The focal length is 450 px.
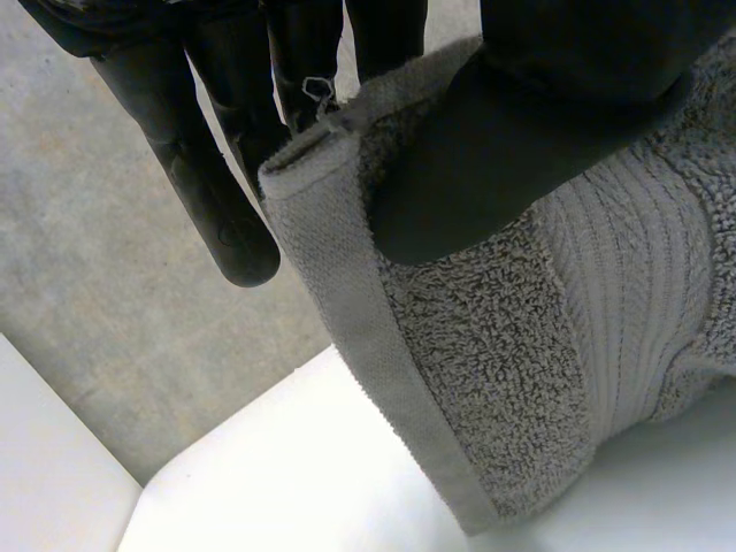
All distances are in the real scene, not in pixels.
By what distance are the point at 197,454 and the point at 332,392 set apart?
21.8 cm

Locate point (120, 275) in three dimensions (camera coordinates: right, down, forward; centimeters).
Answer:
(-31.6, -0.6, 57.0)

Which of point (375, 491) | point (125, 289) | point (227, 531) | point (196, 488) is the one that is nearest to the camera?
point (375, 491)

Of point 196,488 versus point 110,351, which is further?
point 110,351

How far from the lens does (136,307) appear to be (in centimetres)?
57.9

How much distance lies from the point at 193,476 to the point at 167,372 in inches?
5.76

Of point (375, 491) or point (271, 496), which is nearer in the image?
point (375, 491)

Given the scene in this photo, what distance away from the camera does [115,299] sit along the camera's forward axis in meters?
0.571

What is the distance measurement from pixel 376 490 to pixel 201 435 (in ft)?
1.264

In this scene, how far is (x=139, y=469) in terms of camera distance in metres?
0.597

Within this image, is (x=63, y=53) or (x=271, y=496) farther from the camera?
(x=63, y=53)

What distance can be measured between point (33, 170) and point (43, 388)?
0.859 ft

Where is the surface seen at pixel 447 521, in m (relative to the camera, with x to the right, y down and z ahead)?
(0.045, 0.139, 0.258)

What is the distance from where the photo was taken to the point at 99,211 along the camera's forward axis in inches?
21.89

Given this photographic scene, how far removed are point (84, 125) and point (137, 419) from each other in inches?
14.84

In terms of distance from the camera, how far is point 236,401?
623mm

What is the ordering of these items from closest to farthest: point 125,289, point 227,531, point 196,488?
1. point 227,531
2. point 196,488
3. point 125,289

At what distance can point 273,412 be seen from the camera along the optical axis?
55.2cm

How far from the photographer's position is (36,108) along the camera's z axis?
20.78 inches

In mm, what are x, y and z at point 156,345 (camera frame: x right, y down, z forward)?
(-279, 86, 590)

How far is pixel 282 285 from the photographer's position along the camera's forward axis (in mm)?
623

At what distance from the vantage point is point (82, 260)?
0.557m

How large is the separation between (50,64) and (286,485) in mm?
545
